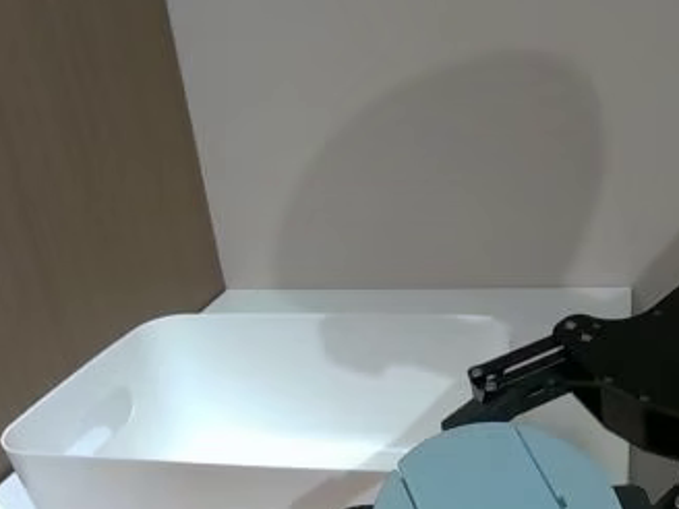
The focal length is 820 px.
Question: Depth to point x=297, y=152, please.
Answer: approx. 0.950 m

Question: What's the depth of point x=73, y=69 in this frame?
Answer: approx. 0.788 m

Question: Give the depth of point x=259, y=402 relative to the camera.
Answer: approx. 0.672 m

Question: Depth of point x=176, y=193 from the viewer?
Answer: approx. 0.945 m

Question: Calculate the distance from point x=259, y=402 to point x=297, y=152.
Answer: approx. 0.365 m

Question: Looking at this photo, what's the depth of point x=137, y=150?
Answer: approx. 0.877 m

Question: How far away does point x=491, y=15 sit from the point where this was shot?
Answer: approx. 0.832 m

Question: At what distance from the camera does point x=394, y=141 appear?
Answer: approx. 0.910 m

